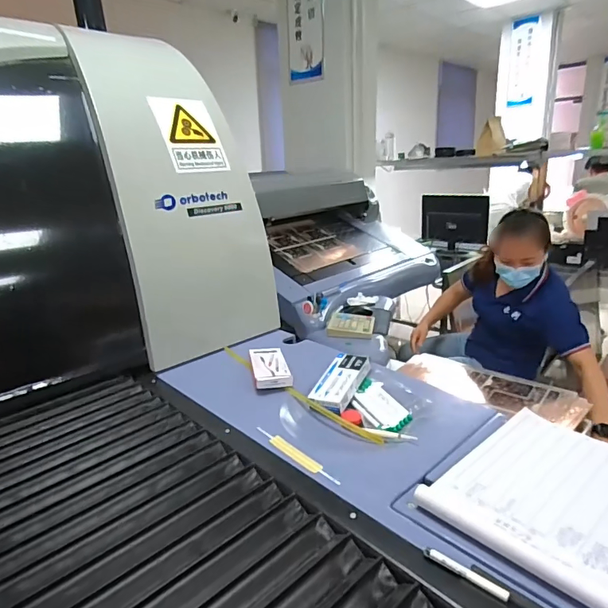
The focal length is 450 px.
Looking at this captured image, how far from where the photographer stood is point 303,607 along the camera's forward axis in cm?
46.9

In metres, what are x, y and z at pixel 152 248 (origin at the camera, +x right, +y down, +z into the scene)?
(-0.328, -0.120, 0.979)

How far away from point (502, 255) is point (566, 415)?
1.764 feet

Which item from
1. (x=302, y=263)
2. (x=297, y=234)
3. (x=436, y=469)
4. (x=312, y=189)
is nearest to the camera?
(x=436, y=469)

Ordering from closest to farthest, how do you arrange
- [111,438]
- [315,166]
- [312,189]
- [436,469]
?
[436,469] < [111,438] < [312,189] < [315,166]

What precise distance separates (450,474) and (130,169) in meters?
0.840

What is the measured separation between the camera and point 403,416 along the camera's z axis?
0.798 meters

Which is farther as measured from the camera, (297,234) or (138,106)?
(297,234)

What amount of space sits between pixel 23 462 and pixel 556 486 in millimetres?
785

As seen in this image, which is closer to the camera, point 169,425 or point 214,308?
point 169,425

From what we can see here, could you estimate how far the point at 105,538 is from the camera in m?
0.575

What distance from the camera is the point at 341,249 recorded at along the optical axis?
91.46 inches

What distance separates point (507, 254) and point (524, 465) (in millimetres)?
998

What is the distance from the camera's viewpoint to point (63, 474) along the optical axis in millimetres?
687

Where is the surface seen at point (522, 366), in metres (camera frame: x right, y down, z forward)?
(0.784, 0.224, 1.623)

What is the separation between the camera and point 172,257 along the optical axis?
3.317 feet

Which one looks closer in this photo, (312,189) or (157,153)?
(157,153)

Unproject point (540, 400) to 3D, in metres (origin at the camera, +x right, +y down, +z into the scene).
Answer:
(0.655, 0.268, 1.251)

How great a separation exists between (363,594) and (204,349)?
0.687 meters

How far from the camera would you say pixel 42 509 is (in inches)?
24.60

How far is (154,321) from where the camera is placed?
3.238ft

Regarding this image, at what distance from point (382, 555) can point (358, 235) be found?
200.8 cm

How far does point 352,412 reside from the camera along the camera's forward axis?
81.3 cm
